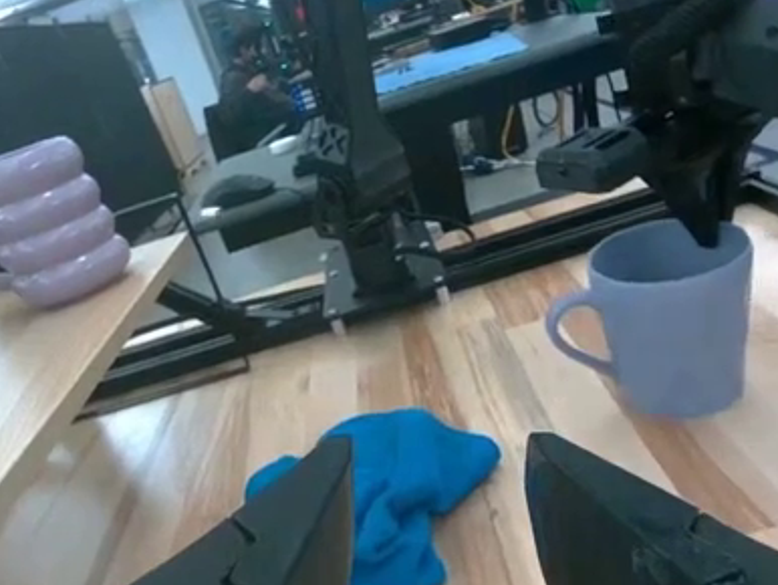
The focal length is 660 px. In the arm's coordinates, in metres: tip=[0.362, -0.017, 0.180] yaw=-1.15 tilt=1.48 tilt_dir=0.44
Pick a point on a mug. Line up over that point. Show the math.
Mug: pixel (662, 315)
Spot straight below the gripper: below the picture
Error right in the picture ≈ 0.119 m
Error up in the picture ≈ 0.228 m
Picture right, in the arm's axes = (cos(yaw), sin(yaw)) = (cos(-1.15), sin(-1.15)) = (0.408, -0.913)
Picture up, in the arm's axes = (-sin(yaw), cos(yaw)) = (0.913, 0.408)
Move = error right · picture right + error up · picture up = 0.119 · (0.408, -0.913) + 0.228 · (0.913, 0.408) = (0.257, -0.016) m
New position = tip + move = (0.362, -0.017) + (0.257, -0.016) = (0.619, -0.033) m
Distance to move = √(0.257² + (-0.016)²) = 0.257 m
Lined up before the move (within 0.02 m)? 0.257 ≥ 0.02, so no
